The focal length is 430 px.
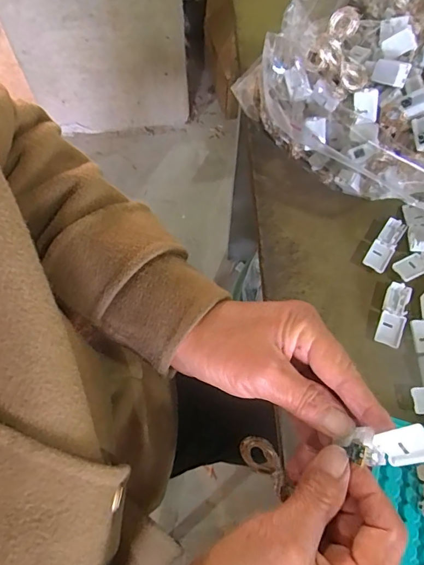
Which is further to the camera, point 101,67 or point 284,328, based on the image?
point 101,67

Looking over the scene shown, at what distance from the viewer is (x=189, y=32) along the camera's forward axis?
4.383ft

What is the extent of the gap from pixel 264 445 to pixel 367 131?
0.268 meters

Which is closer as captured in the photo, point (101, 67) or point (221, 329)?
point (221, 329)

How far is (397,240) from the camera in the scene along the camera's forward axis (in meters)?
0.384

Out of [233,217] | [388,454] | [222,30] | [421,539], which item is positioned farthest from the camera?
[222,30]

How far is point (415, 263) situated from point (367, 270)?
4.1cm

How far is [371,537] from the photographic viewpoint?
8.04 inches

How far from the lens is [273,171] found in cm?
42.0

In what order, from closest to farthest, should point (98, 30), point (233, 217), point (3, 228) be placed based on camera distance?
point (3, 228) → point (233, 217) → point (98, 30)

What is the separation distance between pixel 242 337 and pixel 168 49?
1.072m

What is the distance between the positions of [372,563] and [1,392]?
186mm

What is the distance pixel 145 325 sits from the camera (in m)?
0.252

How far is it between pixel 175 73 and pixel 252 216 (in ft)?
1.772

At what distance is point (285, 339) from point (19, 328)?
5.45 inches

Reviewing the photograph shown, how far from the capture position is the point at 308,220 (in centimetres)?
39.7

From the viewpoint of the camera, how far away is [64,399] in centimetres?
19.4

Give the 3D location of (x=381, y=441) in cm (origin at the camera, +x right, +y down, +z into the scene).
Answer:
(8.8, 8.3, 22.1)

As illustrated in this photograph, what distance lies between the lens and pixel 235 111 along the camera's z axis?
1.316 m

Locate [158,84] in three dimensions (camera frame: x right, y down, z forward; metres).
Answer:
(-0.148, -0.549, 1.179)

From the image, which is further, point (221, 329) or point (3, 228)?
point (221, 329)

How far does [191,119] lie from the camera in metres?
1.333

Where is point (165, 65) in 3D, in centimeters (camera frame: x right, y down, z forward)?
(-12.3, -57.8, 113.1)
